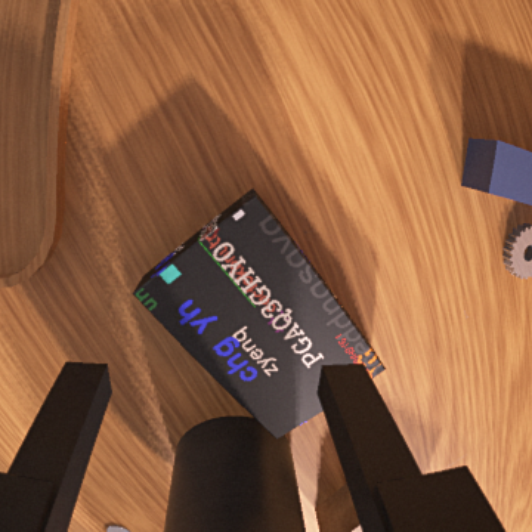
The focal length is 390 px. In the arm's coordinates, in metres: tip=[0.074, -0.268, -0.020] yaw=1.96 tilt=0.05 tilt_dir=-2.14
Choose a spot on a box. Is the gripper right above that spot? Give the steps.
Box: pixel (254, 314)
Spot straight below the gripper: (218, 311)
Gap right in the picture ~ 0.016 m
Gap up in the picture ~ -0.001 m
Picture right, in the arm's axes = (cos(yaw), sin(yaw)) = (cos(1.96), sin(1.96)) = (-0.379, 0.925)
Picture up, in the arm's axes = (-sin(yaw), cos(yaw)) = (-0.925, -0.379)
Move = gap right * picture right + gap up * picture up = 0.016 * (-0.379, 0.925) + (-0.001) * (-0.925, -0.379) = (-0.005, 0.015) m
Goal = tip + move = (0.074, -0.268) + (-0.005, 0.015) = (0.069, -0.253) m
Distance to move = sqrt((-0.005)**2 + 0.015**2) = 0.016 m
Lined up (within 0.02 m)? 0.016 < 0.02, so yes
